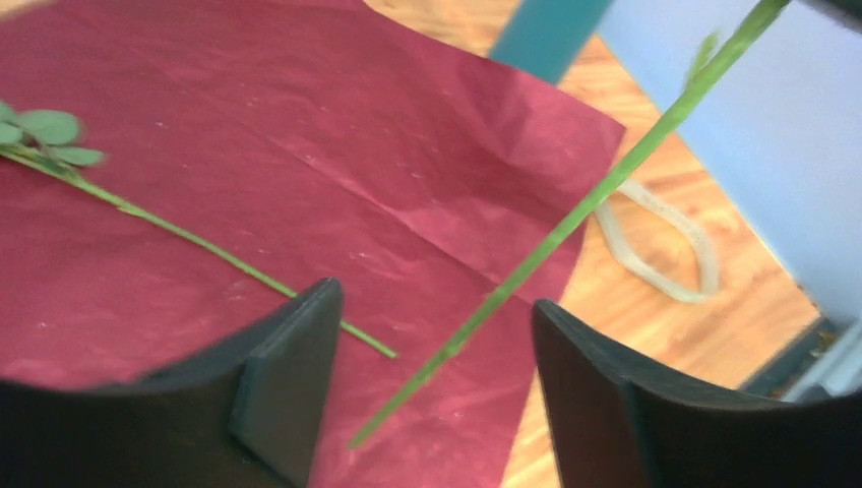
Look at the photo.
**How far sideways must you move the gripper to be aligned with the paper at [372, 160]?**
7.1 centimetres to the left

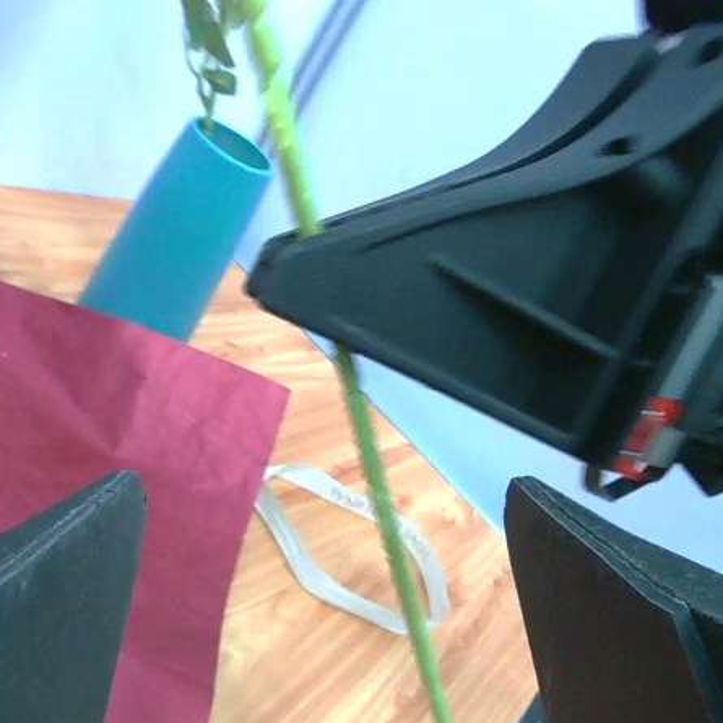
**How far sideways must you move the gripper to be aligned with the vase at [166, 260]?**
12.3 centimetres to the left

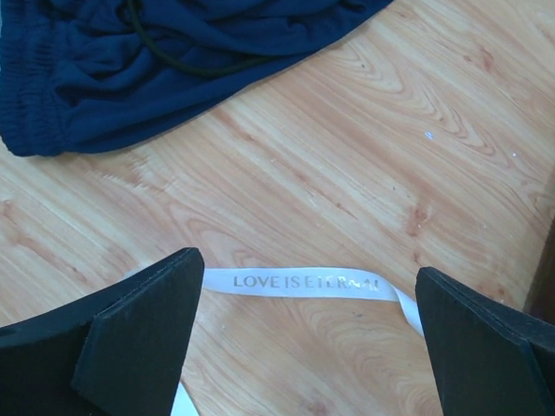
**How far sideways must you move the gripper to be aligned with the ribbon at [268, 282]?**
2.8 centimetres to the left

